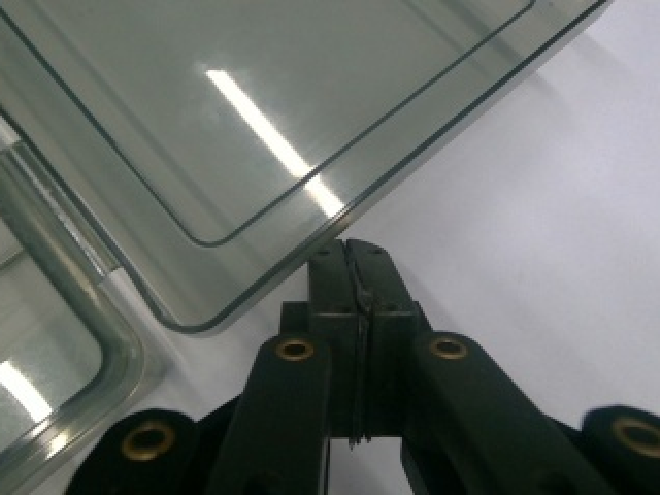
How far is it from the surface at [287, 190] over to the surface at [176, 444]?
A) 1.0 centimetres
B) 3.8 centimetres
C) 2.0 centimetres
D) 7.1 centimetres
D) 7.1 centimetres

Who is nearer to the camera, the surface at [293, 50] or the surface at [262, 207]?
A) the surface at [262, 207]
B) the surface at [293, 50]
A) the surface at [262, 207]

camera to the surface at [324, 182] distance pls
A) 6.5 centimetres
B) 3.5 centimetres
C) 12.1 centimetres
C) 12.1 centimetres

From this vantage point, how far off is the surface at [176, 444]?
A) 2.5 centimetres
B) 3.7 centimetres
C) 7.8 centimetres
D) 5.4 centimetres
D) 5.4 centimetres

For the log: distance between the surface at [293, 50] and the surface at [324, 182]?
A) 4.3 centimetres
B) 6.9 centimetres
A) 4.3 centimetres

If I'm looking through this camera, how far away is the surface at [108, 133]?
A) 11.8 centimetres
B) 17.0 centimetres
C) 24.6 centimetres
A) 11.8 centimetres

